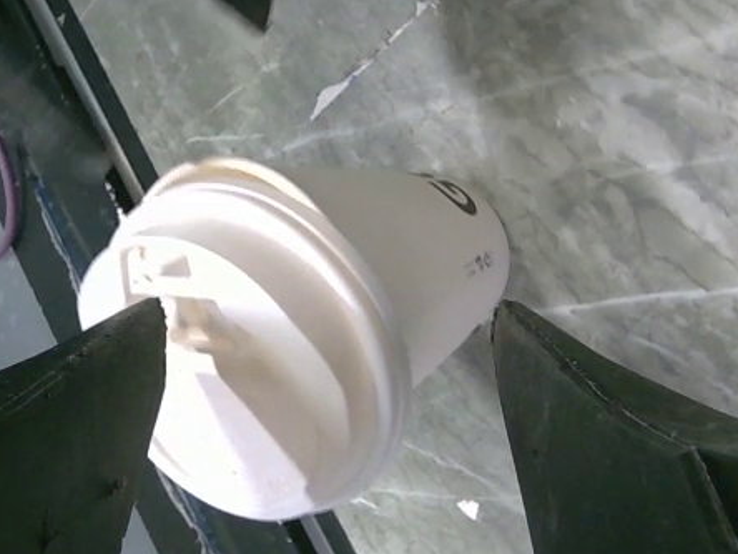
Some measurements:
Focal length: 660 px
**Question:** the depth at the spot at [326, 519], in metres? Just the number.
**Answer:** 0.324

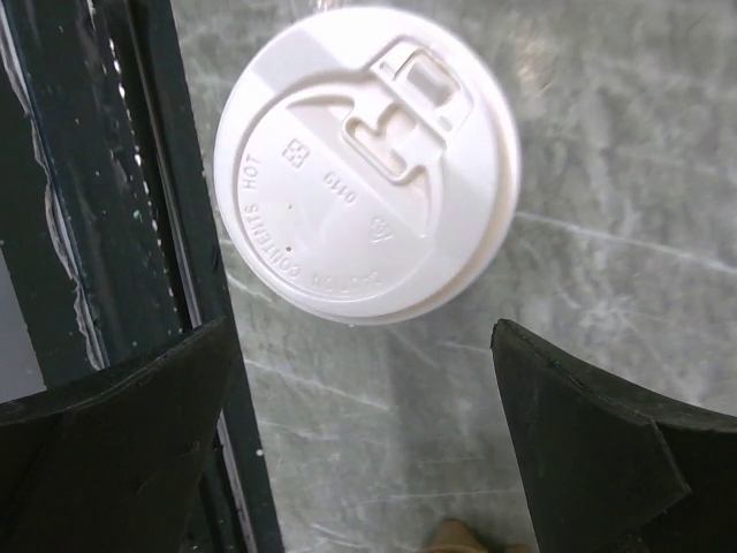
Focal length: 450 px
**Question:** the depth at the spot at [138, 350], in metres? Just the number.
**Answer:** 0.290

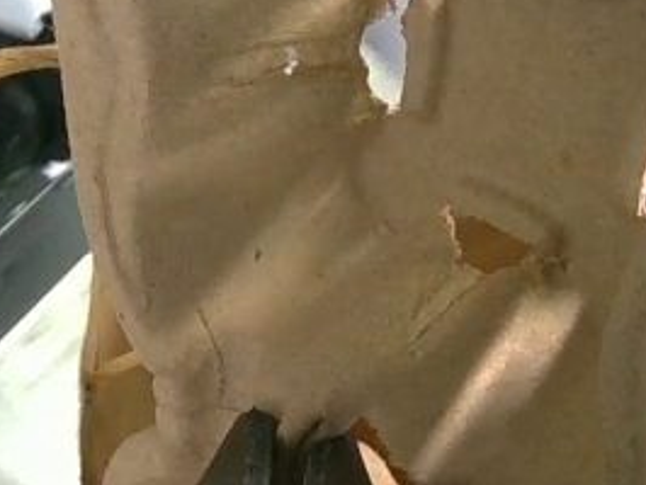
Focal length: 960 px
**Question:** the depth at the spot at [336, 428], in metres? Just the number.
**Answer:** 0.132

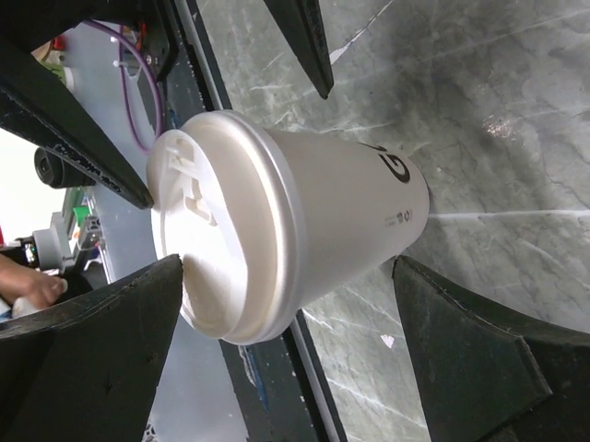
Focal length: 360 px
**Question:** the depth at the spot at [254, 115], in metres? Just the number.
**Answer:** 0.294

